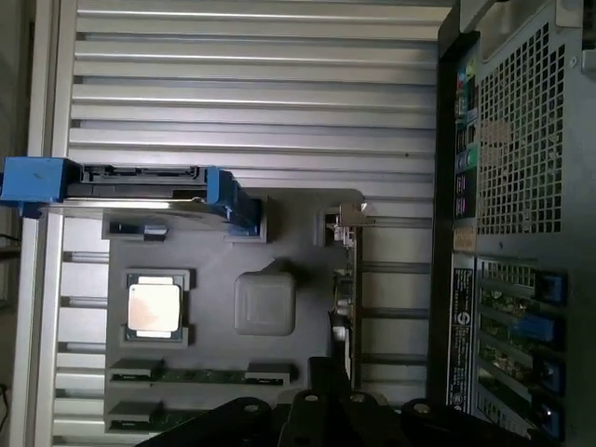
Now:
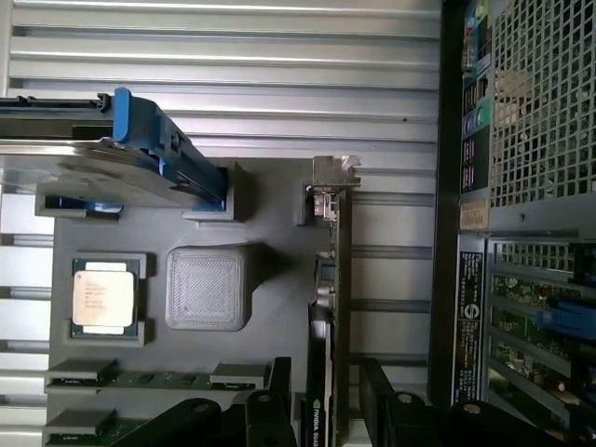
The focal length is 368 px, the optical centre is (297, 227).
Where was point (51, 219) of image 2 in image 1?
[107, 240]
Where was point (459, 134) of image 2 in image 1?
[453, 169]
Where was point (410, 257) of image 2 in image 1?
[411, 272]
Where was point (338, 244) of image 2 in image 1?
[355, 266]
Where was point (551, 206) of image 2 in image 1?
[521, 239]
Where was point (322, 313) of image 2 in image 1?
[341, 320]
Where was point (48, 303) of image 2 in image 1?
[105, 311]
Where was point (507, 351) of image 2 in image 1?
[493, 351]
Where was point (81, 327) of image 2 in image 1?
[135, 331]
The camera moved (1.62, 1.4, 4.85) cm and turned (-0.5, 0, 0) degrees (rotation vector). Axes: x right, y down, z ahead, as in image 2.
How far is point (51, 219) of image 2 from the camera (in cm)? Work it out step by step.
Same point in image 1: (107, 240)
Lens distortion: small
Corrected for the turn = (107, 240) rotated by (0.5, 0, 0) degrees = (107, 237)
Shift in x = 107 - 51 = 56 px
Pixels from centre = 107 - 297 = -190 px
Depth = (focal length × move right - pixels from centre × move ahead) / shift = (368 × 1.62 - (-190) × 4.85) / 56 = (596.16 - (-921.5)) / 56 = 1517.66 / 56 = 27.1 cm
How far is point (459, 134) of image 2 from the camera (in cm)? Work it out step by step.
Same point in image 1: (453, 169)
Lens distortion: small
Corrected for the turn = (453, 169) rotated by (0.5, 0, 0) degrees = (453, 166)
Shift in y = 166 - 134 = 32 px
Pixels from centre = 166 - 227 = -61 px
Depth = (focal length × move down - pixels from centre × move ahead) / shift = (368 × 1.4 - (-61) × 4.85) / 32 = (515.2 - (-295.85)) / 32 = 811.05 / 32 = 25.3 cm
